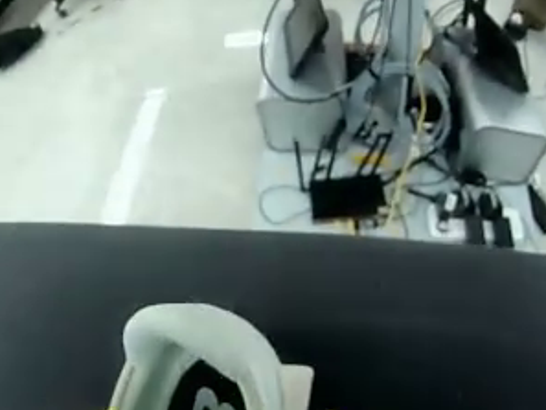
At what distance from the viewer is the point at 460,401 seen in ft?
0.652

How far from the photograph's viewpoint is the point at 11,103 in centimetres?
178.8

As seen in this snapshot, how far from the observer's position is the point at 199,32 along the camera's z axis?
173.4cm

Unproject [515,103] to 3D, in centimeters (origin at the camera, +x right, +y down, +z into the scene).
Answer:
(63.2, -28.6, 84.6)

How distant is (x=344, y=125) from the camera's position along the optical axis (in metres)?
0.985

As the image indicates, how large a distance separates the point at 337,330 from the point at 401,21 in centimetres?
82.6

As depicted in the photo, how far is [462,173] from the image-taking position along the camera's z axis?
990mm

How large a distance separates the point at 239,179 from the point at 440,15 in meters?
1.244

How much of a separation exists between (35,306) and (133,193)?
1.071m

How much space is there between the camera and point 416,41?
85.4 centimetres

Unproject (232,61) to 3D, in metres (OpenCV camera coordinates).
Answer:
(-0.155, -0.613, 1.566)

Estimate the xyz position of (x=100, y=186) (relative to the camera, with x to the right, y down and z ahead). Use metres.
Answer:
(-0.635, -0.084, 1.344)

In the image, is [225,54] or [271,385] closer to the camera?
[271,385]

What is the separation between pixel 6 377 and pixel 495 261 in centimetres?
39.3

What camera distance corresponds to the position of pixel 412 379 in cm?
21.1

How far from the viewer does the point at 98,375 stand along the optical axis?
23.6 cm

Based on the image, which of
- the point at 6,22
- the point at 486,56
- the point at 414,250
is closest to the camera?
the point at 414,250

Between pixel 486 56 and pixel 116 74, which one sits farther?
pixel 116 74

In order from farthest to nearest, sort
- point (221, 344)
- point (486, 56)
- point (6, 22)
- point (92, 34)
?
point (6, 22) > point (92, 34) > point (486, 56) > point (221, 344)

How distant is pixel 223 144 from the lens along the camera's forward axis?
4.369 feet

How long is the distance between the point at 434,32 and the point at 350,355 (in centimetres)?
106.9

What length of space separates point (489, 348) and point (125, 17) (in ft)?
7.664

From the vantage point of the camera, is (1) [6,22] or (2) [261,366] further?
(1) [6,22]
